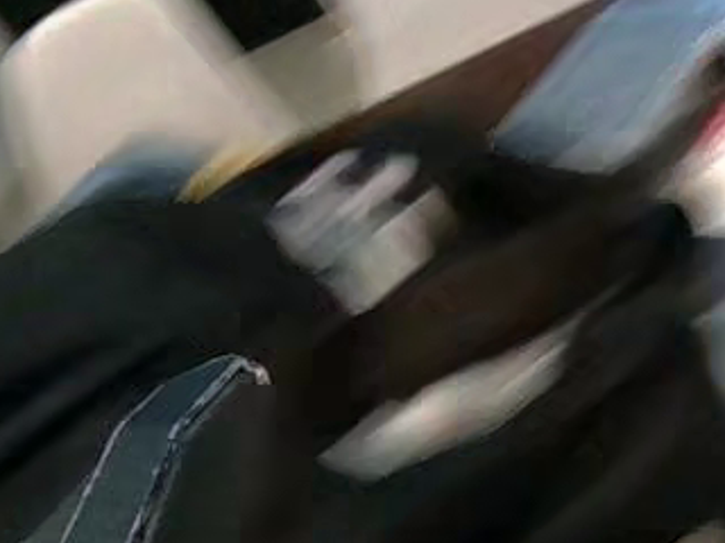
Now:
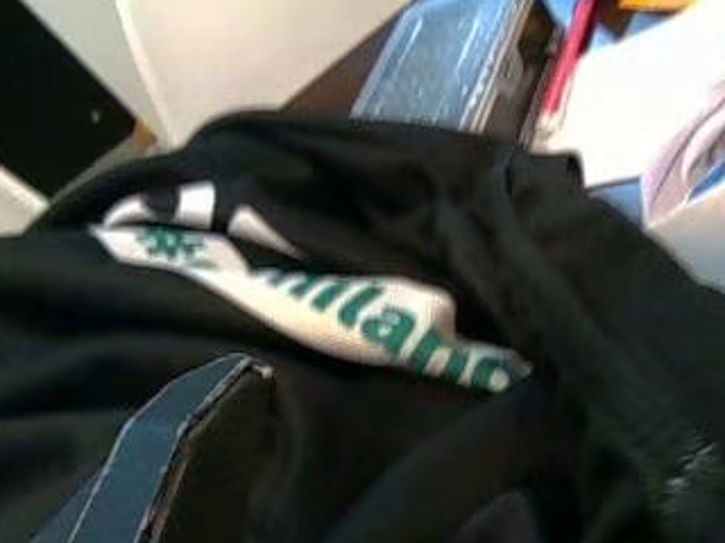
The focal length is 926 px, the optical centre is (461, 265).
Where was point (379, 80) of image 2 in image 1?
[566, 66]
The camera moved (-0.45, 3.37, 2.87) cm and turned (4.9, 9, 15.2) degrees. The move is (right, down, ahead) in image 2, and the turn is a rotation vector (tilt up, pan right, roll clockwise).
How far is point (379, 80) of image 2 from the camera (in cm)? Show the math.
Match in image 1: (566, 66)
Lens distortion: small
With the camera's turn undone = (566, 66) rotated by (-4.9, -9, -15.2) degrees = (377, 146)
Disparity in y = 146 - 80 = 66 px
Pixels from centre = 146 - 265 = -119 px
Depth = (focal length * move down - pixels from centre * move ahead) / disparity = (926 * 3.37 - (-119) * 2.87) / 66 = (3120.62 - (-341.53)) / 66 = 3462.15 / 66 = 52.5 cm
